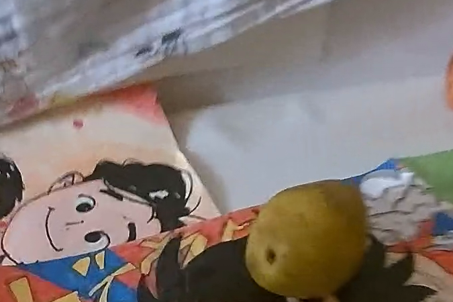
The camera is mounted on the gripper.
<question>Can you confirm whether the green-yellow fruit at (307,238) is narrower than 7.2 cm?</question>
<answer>Yes.</answer>
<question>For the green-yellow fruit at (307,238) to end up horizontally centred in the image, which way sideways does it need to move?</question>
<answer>Left.</answer>
